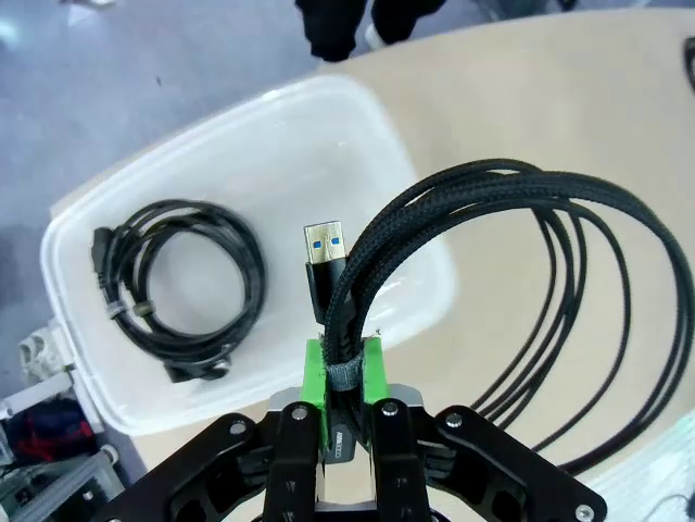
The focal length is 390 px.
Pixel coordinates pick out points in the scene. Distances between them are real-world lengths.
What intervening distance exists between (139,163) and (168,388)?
0.231m

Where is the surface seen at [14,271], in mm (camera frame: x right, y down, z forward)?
(-1496, 18, 1323)

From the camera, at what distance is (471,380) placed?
40.2 centimetres

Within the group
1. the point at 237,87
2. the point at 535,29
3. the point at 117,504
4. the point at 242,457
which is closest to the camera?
the point at 117,504

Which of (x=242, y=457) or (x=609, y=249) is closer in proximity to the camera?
(x=242, y=457)

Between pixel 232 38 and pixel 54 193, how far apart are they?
0.968 meters

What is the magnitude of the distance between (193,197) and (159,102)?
1.197m

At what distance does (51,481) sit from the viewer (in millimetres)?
1152

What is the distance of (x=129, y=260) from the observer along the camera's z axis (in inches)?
14.26

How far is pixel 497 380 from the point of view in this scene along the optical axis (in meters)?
0.401

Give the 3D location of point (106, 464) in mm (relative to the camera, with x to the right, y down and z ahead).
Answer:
(-962, 794, 1234)

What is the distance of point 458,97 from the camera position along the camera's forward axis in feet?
1.277

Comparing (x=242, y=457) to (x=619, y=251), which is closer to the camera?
(x=242, y=457)

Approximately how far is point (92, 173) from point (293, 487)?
1.629 meters

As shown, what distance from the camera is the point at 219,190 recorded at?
15.08 inches

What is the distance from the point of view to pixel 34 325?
4.351 ft

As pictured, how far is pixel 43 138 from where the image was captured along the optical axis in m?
1.307
